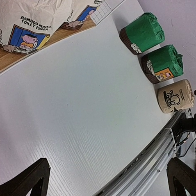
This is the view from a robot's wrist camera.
left or right of the gripper, the green rolls seen at (143, 32)?

right

Does the end effector have to travel left to line up with the beige roll seen at (176, 96)? Write 1 for yes and 0 for no.

0

Suppose you drive the end effector forward by 0.79 meters. Would you still come up short of the green rolls seen at (143, 32)? Write 1 for yes and 0 for no.

0

How much approach distance remains between the fingertips and the beige roll seen at (176, 96)?

~0.341 meters

Using the camera on my hand, how far up or down is the green rolls seen at (143, 32) from where I point?

up by 0.096 meters

